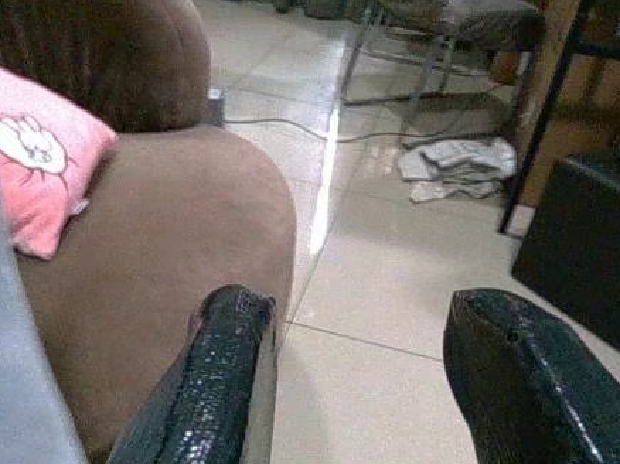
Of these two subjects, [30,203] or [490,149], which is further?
[490,149]

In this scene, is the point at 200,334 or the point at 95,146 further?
the point at 95,146

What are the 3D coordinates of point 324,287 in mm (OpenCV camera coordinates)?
(31, 120, 1223)

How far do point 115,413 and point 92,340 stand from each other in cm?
7.3

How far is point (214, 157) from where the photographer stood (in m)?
0.853

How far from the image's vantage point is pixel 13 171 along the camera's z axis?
58.9cm

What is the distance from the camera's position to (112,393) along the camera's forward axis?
517mm

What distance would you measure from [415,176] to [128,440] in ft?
5.269

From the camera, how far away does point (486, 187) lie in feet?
5.173

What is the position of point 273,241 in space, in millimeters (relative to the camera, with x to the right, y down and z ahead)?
(-46, 13, 740)

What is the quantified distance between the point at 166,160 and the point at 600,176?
79.6 cm

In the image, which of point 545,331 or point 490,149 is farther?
point 490,149

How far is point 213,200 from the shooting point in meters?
0.750

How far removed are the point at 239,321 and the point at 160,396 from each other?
16 millimetres

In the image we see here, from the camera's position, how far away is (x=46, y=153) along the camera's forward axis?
622mm

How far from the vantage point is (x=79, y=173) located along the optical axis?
0.659 meters

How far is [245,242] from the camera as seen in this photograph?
708 mm

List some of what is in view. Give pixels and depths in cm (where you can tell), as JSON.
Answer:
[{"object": "crumpled cloth", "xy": [460, 163], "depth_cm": 156.6}, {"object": "chair", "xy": [431, 7]}]
